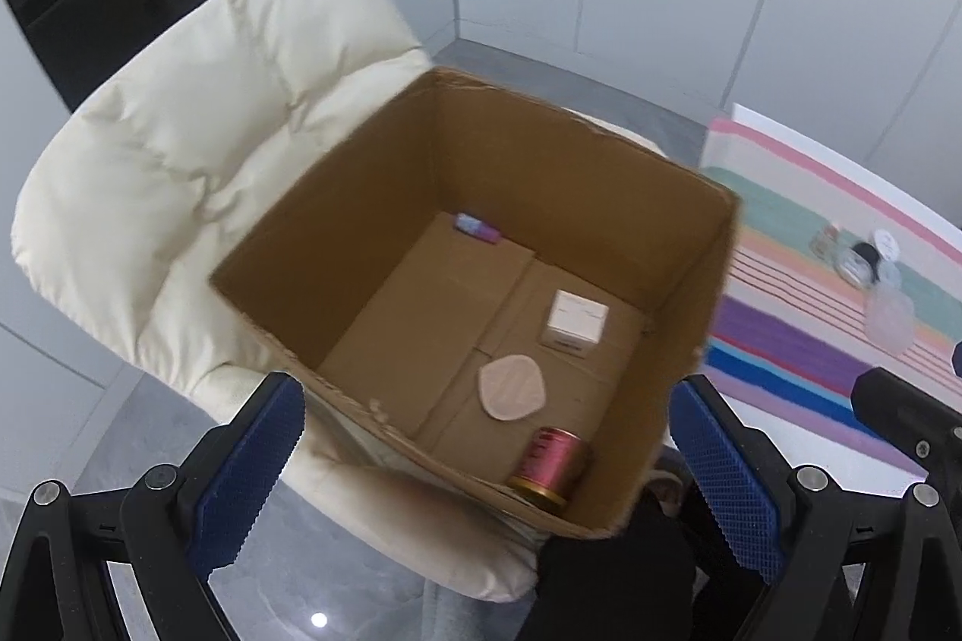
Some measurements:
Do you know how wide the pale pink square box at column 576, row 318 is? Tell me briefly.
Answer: About 5.5 centimeters.
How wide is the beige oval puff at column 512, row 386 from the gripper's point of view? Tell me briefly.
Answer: 6.6 centimeters, roughly.
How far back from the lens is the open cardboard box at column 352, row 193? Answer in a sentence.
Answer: The open cardboard box at column 352, row 193 sits about 38.8 centimeters away.
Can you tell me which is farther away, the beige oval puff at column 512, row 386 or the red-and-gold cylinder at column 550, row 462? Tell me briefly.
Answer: The beige oval puff, I'd say.
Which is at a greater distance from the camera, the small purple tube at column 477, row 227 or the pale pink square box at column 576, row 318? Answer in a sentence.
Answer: The small purple tube, it's more distant.
